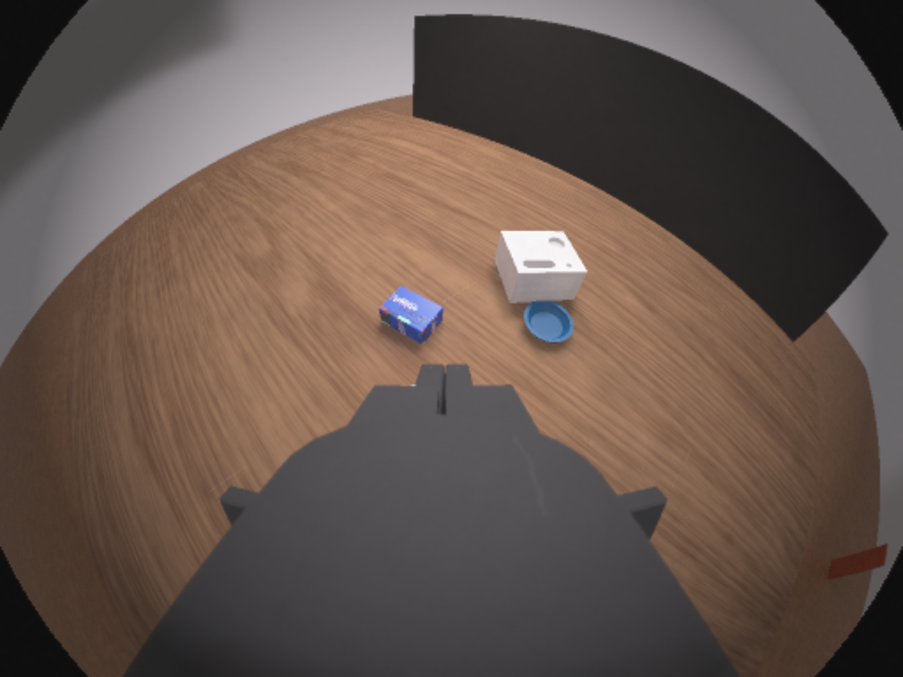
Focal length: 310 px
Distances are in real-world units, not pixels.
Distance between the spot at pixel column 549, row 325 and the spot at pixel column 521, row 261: 2.8 inches
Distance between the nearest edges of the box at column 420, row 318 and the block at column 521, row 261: 3.0 inches
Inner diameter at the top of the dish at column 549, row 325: 1.8 inches
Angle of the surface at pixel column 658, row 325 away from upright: 90°
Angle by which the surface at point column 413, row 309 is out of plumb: 90°
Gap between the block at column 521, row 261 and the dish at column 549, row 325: 0.3 inches
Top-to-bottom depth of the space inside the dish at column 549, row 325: 0.3 inches
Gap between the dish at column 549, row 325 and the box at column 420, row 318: 3.2 inches
